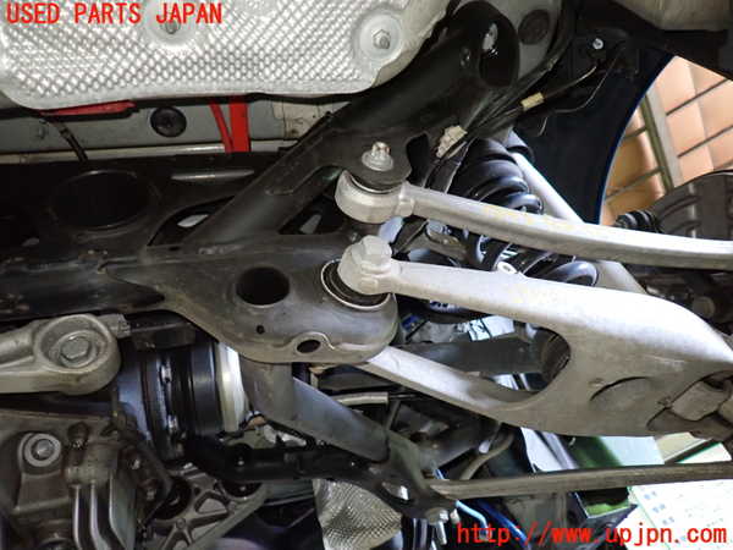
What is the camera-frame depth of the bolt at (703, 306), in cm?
57.0
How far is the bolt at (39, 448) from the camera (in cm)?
43.0
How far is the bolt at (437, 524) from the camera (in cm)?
58.0
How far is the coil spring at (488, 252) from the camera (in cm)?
63.0
